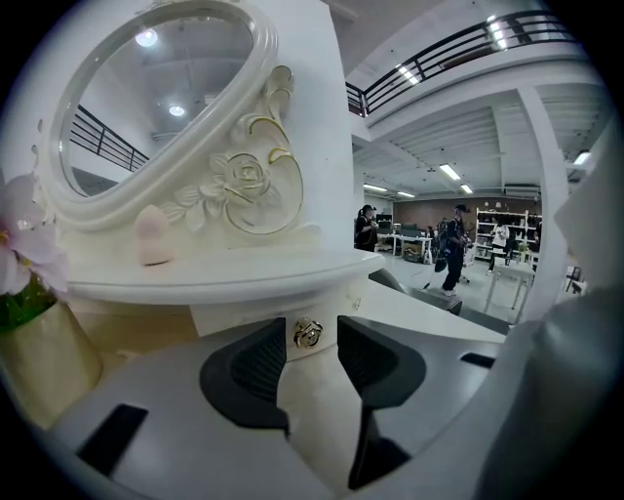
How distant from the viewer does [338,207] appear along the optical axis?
0.29 meters

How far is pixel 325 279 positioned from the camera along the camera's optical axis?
0.10 m

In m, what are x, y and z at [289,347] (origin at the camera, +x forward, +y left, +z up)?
(0.112, 0.018, -0.086)

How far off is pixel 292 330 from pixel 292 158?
21.2 cm

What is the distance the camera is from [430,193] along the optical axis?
3979 millimetres

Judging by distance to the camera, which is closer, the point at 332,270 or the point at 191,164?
the point at 332,270

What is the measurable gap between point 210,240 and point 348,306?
0.598 feet

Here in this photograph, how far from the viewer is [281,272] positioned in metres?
0.09

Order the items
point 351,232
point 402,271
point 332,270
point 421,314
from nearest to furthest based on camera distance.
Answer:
1. point 332,270
2. point 421,314
3. point 351,232
4. point 402,271

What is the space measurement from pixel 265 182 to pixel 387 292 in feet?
0.87

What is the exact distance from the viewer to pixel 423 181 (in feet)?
12.16

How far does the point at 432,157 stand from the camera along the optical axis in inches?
99.27

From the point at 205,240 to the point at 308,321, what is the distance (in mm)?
160

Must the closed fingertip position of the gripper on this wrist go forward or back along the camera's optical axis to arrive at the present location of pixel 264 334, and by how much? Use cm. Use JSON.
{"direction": "back", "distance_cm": 3.7}

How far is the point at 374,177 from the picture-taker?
392.7 cm

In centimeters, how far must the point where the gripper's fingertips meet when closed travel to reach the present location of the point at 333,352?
5.6

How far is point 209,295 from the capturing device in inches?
2.76

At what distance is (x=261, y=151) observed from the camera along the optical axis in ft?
0.59

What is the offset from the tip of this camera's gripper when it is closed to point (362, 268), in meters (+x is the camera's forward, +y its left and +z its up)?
(0.005, -0.035, 0.036)

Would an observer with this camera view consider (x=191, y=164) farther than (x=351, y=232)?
No

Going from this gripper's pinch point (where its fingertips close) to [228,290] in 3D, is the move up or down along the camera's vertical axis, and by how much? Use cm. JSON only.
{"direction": "up", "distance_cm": 2.9}

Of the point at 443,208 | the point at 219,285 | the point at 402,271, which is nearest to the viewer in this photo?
the point at 219,285

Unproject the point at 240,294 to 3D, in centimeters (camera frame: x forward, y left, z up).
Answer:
(7.5, 3.9, -2.6)

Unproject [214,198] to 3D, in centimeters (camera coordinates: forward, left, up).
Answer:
(16.4, 12.1, 6.2)

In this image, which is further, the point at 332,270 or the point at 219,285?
the point at 332,270

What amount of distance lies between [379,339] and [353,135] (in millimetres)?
2672

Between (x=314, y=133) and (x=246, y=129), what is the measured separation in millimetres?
143
